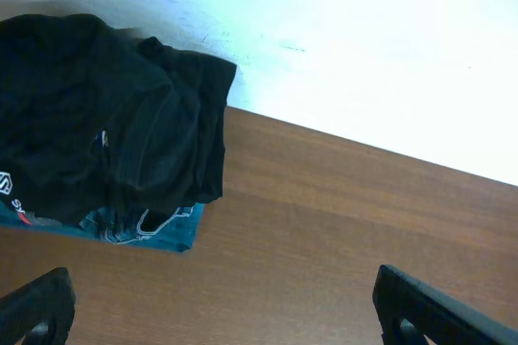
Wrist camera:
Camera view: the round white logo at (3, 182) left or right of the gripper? Looks like left.
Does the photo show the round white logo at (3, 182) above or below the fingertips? The round white logo at (3, 182) appears above the fingertips in the photo.
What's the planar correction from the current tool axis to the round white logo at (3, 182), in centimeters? It's 22.7 cm left and 7.4 cm down.
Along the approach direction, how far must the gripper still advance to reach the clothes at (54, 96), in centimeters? It's 21.6 cm.
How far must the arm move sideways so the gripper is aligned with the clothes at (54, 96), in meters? Close to 0.159 m left.
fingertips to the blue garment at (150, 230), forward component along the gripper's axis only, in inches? 8.9 in or so.
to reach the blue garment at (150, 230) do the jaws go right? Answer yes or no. no
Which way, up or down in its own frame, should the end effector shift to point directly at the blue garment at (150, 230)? Move down.
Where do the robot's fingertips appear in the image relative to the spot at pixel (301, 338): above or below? The robot's fingertips appear above the spot at pixel (301, 338) in the image.
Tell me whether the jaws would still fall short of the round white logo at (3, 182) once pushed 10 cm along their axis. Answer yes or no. yes
